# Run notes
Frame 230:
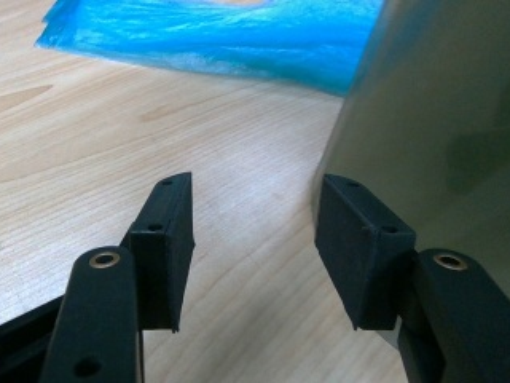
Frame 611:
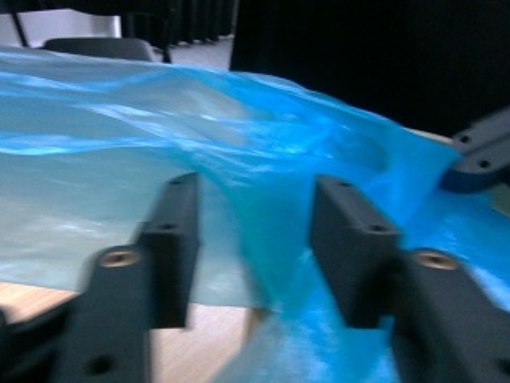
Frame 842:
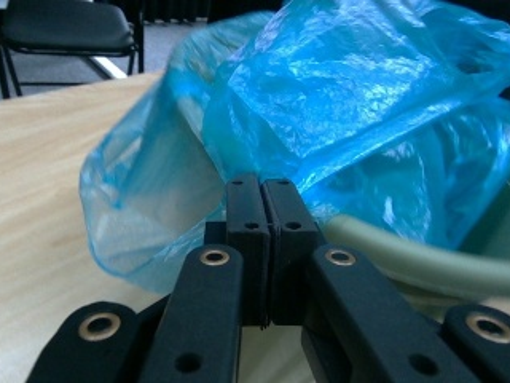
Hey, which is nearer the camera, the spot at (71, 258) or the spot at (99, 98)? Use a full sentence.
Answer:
In this photo, of the spot at (71, 258) and the spot at (99, 98), the one closer to the camera is the spot at (71, 258).
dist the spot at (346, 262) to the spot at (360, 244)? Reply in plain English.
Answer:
Straight-line distance, the spot at (346, 262) to the spot at (360, 244): 2.7 inches.
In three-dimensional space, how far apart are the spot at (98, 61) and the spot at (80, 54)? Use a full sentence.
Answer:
The straight-line distance between the spot at (98, 61) and the spot at (80, 54) is 30.8 inches.
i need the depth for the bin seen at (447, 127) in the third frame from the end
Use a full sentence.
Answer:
The distance between the lens and the bin seen at (447, 127) in the third frame from the end is 4.4 inches.
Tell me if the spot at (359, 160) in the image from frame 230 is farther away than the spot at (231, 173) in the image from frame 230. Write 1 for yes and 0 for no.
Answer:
0
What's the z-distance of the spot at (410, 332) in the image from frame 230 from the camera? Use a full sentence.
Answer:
The distance between the lens and the spot at (410, 332) in the image from frame 230 is 3.0 inches.
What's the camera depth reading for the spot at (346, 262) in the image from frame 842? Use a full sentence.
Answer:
The spot at (346, 262) in the image from frame 842 appears at a camera distance of 2.9 inches.
